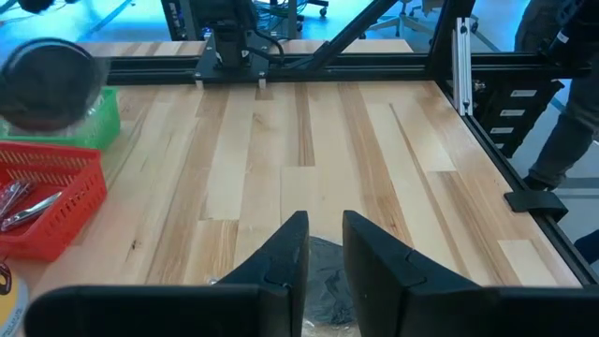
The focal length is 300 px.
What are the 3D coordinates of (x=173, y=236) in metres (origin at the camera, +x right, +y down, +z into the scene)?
(-0.131, 0.066, 0.308)

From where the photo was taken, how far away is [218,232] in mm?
312

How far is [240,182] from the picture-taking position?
36.2 centimetres

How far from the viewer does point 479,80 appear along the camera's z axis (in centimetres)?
53.6

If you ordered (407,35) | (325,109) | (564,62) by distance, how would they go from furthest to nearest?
(407,35) > (564,62) > (325,109)

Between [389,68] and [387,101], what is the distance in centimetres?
8.4

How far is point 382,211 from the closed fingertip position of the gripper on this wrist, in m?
0.236

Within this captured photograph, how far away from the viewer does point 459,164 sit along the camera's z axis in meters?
0.383

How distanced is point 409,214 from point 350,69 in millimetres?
305

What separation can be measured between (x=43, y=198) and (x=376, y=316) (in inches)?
16.03

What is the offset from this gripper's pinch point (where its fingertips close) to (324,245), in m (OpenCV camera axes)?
(0.012, 0.054, 0.189)

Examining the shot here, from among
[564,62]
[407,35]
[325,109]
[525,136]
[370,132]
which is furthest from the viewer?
[407,35]

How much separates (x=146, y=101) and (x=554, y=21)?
713 mm

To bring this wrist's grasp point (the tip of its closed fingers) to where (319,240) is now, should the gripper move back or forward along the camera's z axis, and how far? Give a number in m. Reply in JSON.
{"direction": "forward", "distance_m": 0.195}

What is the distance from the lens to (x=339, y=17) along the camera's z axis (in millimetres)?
2983

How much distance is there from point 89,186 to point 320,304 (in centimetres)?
26.2

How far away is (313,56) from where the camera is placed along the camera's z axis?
0.522 meters

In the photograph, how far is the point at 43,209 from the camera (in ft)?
1.048

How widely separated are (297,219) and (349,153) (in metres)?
0.312

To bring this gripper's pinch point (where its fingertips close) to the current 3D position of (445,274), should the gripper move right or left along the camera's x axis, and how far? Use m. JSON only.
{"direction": "right", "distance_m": 0.020}

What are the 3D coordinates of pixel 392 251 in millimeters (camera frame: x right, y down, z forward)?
(22, 19, 73)

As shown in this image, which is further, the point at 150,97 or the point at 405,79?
the point at 405,79

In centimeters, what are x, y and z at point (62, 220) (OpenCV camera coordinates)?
(-22.5, 4.6, 28.2)

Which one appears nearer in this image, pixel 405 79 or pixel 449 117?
pixel 449 117

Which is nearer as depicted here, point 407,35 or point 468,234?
point 468,234

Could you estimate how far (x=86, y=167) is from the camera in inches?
11.88

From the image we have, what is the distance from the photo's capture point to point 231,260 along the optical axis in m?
0.289
